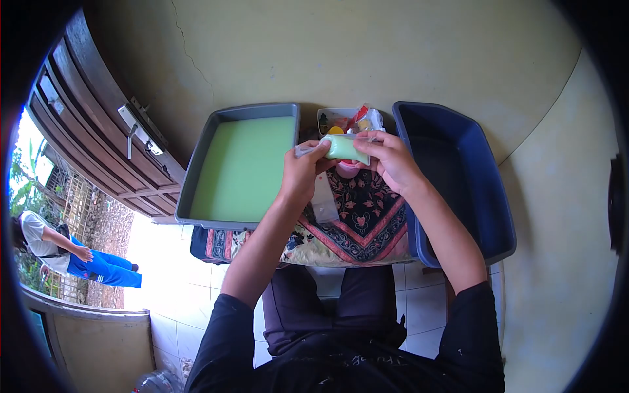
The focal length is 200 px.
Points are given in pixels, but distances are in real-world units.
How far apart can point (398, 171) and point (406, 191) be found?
0.118 feet

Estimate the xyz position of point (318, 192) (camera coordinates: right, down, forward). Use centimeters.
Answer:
(0.4, -3.3, 54.5)

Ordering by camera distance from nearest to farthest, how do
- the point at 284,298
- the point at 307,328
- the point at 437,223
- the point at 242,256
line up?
the point at 437,223, the point at 242,256, the point at 307,328, the point at 284,298

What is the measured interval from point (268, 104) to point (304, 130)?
0.524ft

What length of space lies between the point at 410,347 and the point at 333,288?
67.3 cm

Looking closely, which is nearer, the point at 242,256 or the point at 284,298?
the point at 242,256

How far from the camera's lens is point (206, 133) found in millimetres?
519

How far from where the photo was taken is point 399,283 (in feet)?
3.53

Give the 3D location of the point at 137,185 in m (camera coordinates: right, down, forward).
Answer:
(-0.914, -0.096, 0.711)

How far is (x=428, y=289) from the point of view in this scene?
1.10 meters

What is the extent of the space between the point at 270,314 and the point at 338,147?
0.52 metres

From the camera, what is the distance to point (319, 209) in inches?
20.57

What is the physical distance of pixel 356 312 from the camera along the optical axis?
21.88 inches

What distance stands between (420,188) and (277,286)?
20.08 inches

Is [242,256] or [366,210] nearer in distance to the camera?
[242,256]

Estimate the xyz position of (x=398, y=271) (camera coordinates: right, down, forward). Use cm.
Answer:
(49.6, 41.7, 112.0)

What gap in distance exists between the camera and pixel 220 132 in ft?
1.85

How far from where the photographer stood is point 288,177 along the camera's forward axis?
324 millimetres

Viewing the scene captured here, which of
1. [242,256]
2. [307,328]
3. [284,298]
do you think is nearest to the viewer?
[242,256]

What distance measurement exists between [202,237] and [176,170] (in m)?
0.34

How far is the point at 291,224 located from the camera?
0.34 m

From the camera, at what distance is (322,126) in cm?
61.1

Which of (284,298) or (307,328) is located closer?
(307,328)
